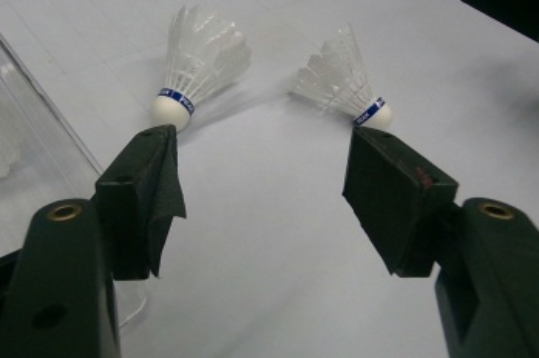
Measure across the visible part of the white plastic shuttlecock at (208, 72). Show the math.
Real size ≈ 4.7 cm
Edge pixels: (168, 64), (234, 78)
Size in the image = √((234 - 168)² + (78 - 64)²) = 67 px
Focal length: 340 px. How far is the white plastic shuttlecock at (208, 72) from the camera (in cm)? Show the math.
Distance = focal length · real size / size in the image = 340 · 4.7 / 67 = 23.9 cm
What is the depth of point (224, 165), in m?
0.221
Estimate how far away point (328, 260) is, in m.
0.196
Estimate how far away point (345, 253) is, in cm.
20.0
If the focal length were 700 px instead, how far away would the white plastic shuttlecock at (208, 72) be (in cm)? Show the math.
Distance = focal length · real size / size in the image = 700 · 4.7 / 67 = 49.1 cm
